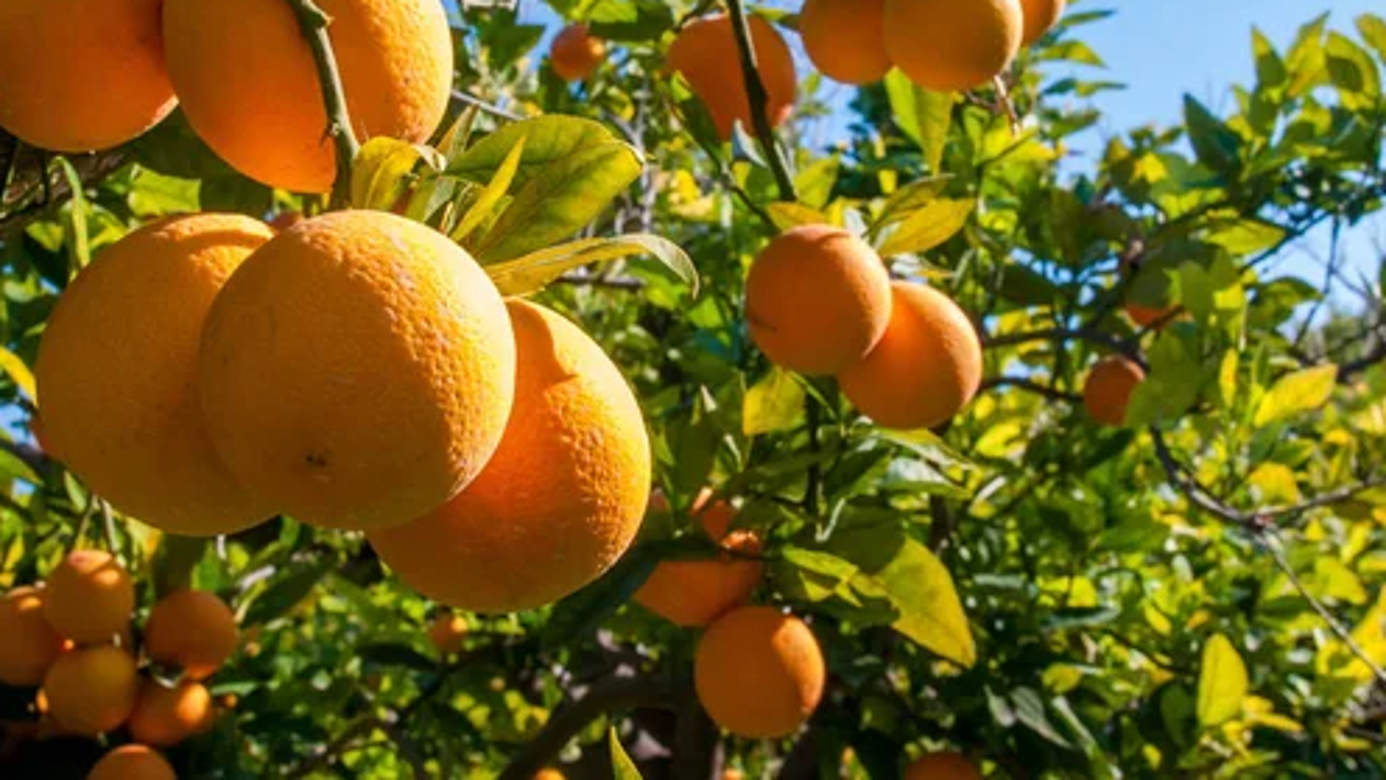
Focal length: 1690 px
the orange at (x=359, y=370) how wide
I need it in inches. Just the number.
Answer: 3.0
Tell me if the small orange at (x=917, y=362) is wider than 6 inches. Write 1 for yes and 0 for no.
Answer: 0
The green leaf at (x=588, y=255) and the orange at (x=359, y=370): which is further from the camera?
Answer: green leaf
